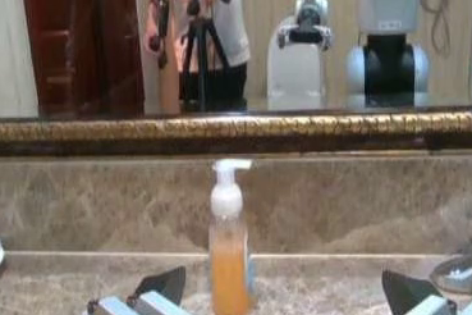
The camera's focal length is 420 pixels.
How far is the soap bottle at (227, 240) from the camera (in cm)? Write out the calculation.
Actual size: about 4.8 cm
Edges: (209, 240), (247, 240)
Size in the image = 247 - 209 = 38 px
Depth = focal length * actual size / size in the image = 420 * 4.8 / 38 = 53.1 cm
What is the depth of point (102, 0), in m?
1.836
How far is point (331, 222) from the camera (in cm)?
61.5
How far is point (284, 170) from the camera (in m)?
0.610
